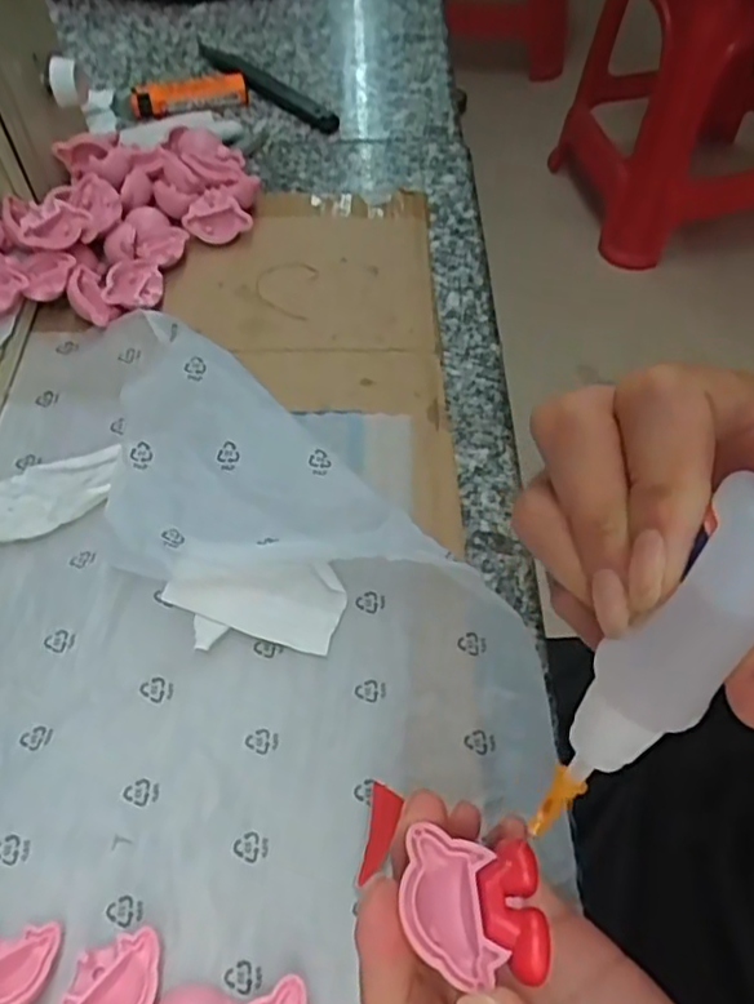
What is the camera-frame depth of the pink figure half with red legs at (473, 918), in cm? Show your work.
Edges: (469, 840), (469, 993)
Actual span parallel to the image plane ≈ 3.6 cm
Span in the image = 993 − 840 = 153 px
Focal length ≈ 800 px
Distance = focal length × actual span ÷ span in the image = 800 × 3.6 ÷ 153 = 18.8 cm
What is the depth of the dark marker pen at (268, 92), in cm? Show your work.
Edges: (198, 44), (337, 129)
Actual span parallel to the image plane ≈ 11.2 cm
Span in the image = √((337 − 198)² + (129 − 44)²) = 163 px
Distance = focal length × actual span ÷ span in the image = 800 × 11.2 ÷ 163 = 55.0 cm
